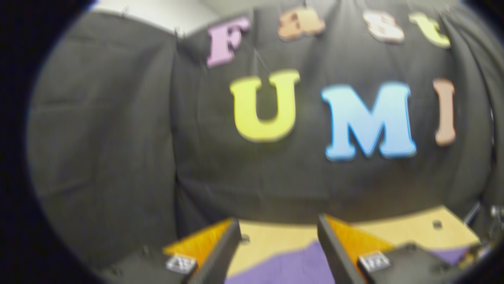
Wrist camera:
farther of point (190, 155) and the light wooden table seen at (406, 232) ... point (190, 155)
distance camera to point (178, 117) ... 107.8 cm
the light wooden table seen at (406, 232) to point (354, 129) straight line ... 60.0 cm
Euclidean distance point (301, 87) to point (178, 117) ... 81.4 cm
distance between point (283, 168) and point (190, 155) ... 60.0 cm
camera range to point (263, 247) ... 58.6 cm
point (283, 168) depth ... 75.7 cm
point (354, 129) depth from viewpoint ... 59.9 cm
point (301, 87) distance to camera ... 71.8 cm
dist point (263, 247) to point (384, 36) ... 124.7 cm
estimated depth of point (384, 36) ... 47.7 cm
